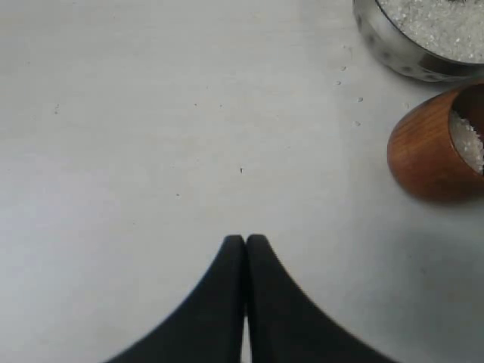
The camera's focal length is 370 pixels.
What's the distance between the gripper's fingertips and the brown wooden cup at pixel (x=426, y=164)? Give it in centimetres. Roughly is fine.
roughly 16 cm
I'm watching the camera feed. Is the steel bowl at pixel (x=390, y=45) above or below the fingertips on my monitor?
above
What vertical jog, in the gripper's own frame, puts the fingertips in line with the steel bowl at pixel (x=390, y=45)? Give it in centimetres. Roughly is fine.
6 cm up
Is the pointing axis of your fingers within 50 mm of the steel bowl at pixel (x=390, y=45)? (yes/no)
no
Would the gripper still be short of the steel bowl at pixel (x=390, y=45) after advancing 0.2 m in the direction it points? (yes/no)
no
